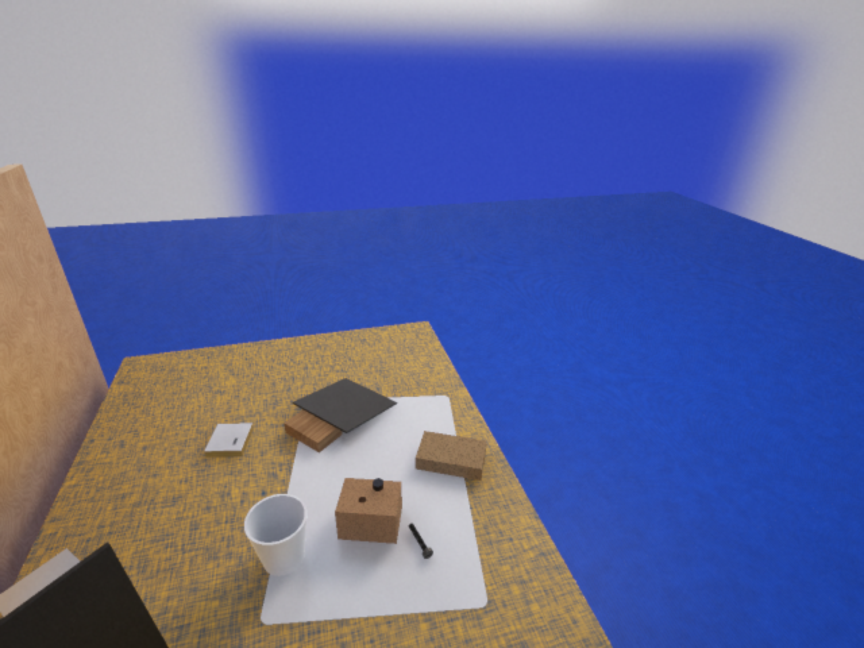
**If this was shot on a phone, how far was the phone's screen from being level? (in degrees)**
61

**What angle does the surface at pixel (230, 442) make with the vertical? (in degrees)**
88

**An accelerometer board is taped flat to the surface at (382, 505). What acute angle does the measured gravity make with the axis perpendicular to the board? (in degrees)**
0

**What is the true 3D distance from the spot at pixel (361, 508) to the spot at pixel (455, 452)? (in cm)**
20

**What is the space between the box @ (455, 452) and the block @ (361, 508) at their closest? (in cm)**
8

